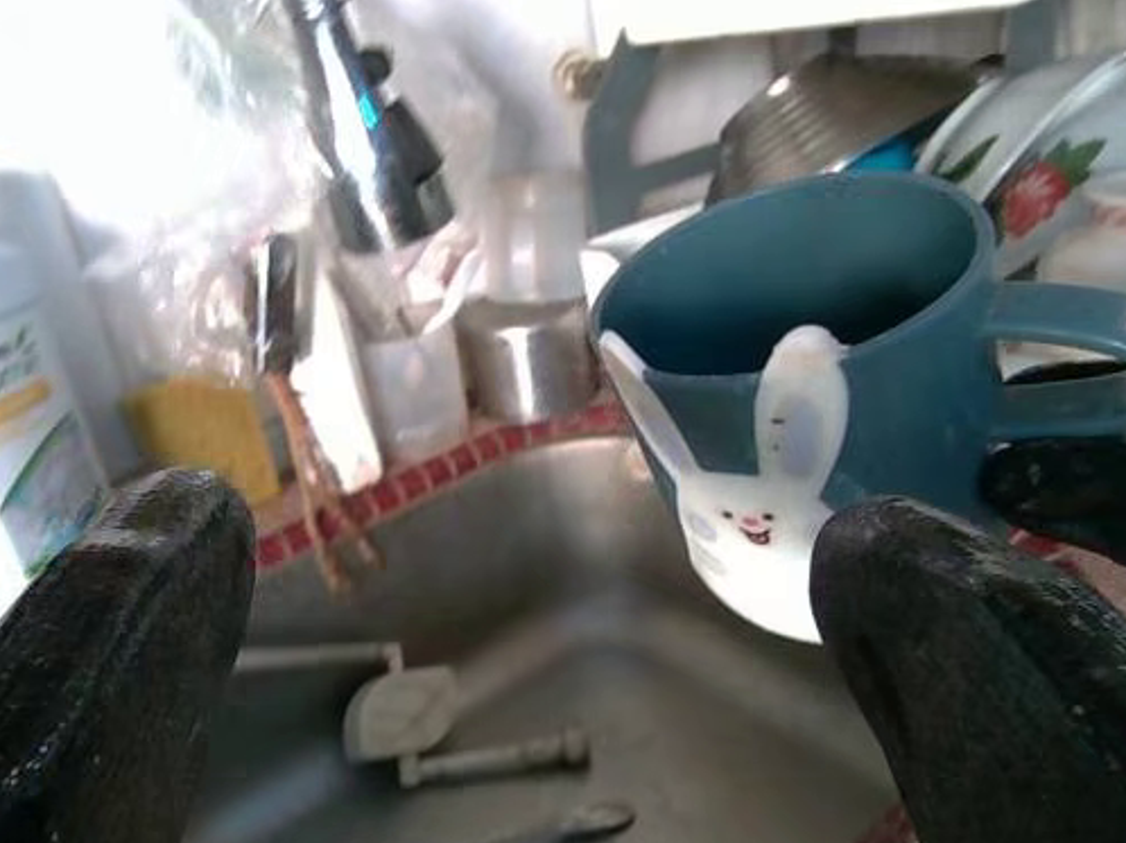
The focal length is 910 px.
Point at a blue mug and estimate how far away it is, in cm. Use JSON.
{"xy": [797, 340], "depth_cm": 16.5}
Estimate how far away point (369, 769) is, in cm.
54.5
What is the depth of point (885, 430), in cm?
17.4
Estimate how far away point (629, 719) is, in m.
0.570
